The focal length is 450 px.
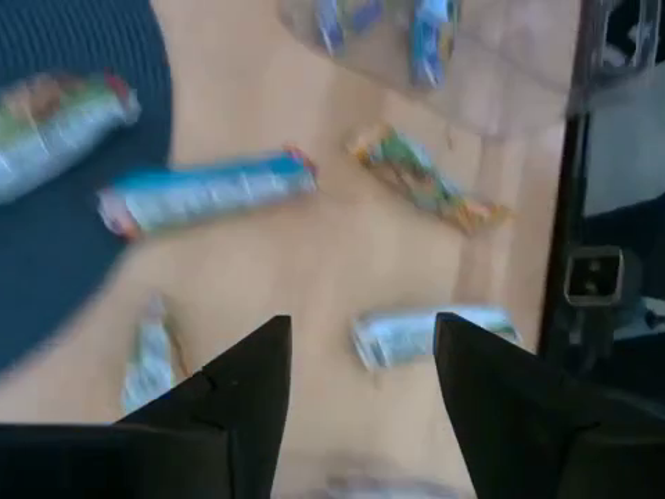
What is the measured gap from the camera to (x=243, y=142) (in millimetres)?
300

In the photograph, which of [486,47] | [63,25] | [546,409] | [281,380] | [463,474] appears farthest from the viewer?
[486,47]

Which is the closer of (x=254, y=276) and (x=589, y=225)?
(x=254, y=276)

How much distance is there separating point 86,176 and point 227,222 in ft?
0.283

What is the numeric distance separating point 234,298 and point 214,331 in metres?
0.024

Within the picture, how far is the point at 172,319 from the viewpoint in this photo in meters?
0.262

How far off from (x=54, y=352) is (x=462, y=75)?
0.373 m

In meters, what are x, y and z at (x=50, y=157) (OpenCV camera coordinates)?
(-0.153, -0.050, 0.233)

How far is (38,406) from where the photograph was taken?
0.225 meters

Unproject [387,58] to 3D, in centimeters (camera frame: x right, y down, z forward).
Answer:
(4.3, -15.2, 36.1)

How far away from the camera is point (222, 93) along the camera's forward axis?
0.298 meters

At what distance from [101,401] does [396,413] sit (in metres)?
0.192

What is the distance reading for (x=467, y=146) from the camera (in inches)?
15.27

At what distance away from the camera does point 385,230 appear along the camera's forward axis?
33.8cm

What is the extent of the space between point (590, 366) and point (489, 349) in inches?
13.80

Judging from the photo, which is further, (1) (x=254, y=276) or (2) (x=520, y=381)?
(1) (x=254, y=276)

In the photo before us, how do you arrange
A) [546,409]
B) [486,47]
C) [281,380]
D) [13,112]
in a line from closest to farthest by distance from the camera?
[546,409] < [281,380] < [13,112] < [486,47]

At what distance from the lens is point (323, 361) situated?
300 millimetres

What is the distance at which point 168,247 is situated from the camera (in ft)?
0.877

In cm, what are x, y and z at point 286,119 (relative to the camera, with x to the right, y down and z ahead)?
(-3.3, -9.1, 31.6)

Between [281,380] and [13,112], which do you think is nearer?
[281,380]

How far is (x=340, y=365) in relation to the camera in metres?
0.304

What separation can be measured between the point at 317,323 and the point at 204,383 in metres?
0.236
